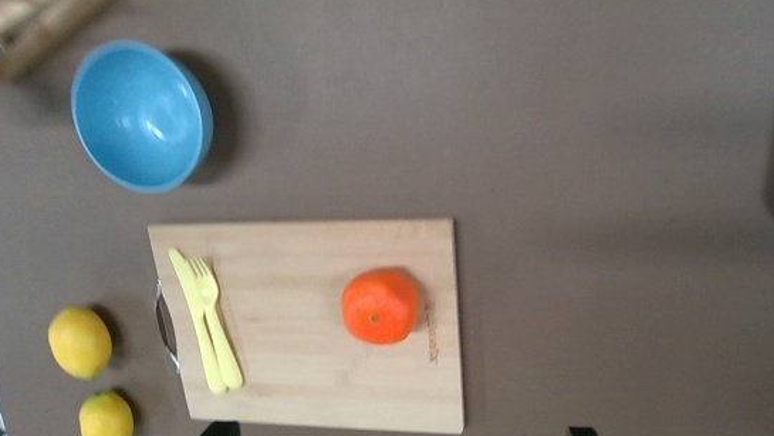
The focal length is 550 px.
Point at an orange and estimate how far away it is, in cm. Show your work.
Pixel: (379, 303)
Edge pixels: (341, 306), (418, 306)
Apparent span = 418 − 341 = 77 px
Actual span ≈ 7.2 cm
Distance from the camera = focal length × actual span ÷ apparent span = 550 × 7.2 ÷ 77 = 51.4 cm
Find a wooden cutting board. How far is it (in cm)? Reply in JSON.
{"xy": [284, 274], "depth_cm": 57.8}
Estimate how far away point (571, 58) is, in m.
0.481
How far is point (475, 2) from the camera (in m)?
0.481
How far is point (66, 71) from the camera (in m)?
0.568
